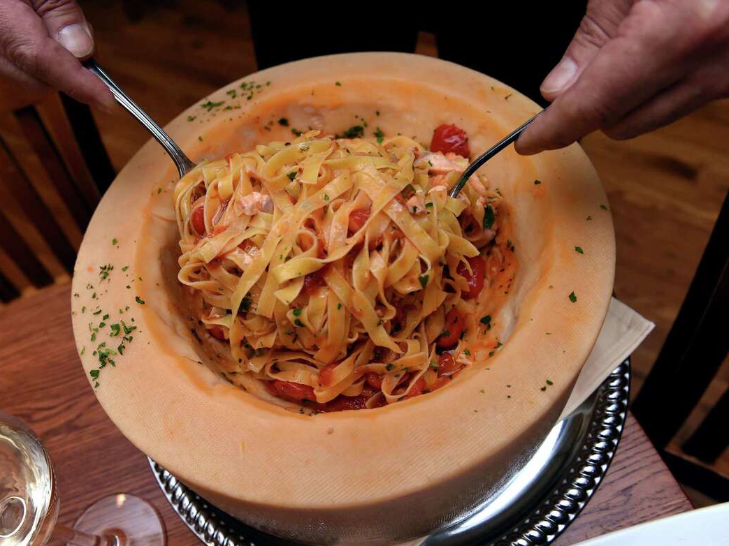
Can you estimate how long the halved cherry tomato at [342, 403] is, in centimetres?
Looks like 3.7 centimetres.
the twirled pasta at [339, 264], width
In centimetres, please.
Something like 22.2 centimetres.
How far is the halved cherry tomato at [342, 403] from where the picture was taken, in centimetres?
That's 59.3 centimetres.
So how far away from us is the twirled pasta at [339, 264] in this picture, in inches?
Depth: 22.7 inches.
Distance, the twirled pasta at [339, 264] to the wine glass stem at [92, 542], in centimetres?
About 24.9 centimetres apart.
